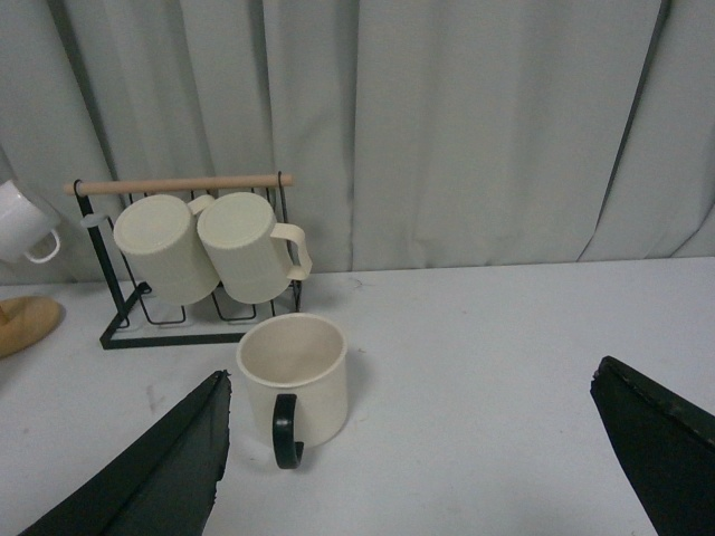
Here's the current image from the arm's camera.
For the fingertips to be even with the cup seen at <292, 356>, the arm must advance 26.6cm.
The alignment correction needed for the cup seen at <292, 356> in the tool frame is 7.4cm left and 22.4cm down.
